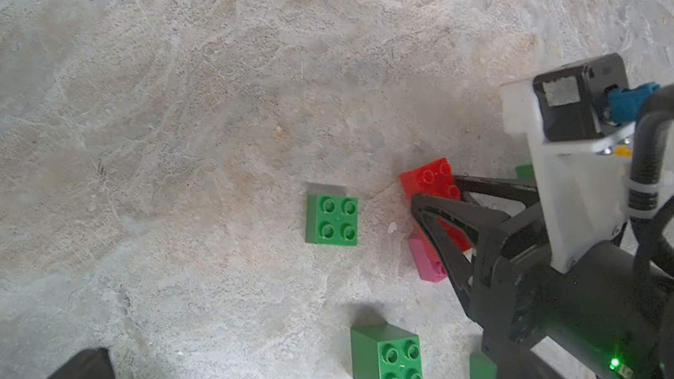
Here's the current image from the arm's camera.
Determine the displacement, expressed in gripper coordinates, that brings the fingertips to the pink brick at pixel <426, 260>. 8.9 cm right, 12.9 cm down, 16.7 cm forward
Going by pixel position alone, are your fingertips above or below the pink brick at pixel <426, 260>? below
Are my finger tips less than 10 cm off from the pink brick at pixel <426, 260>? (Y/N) N
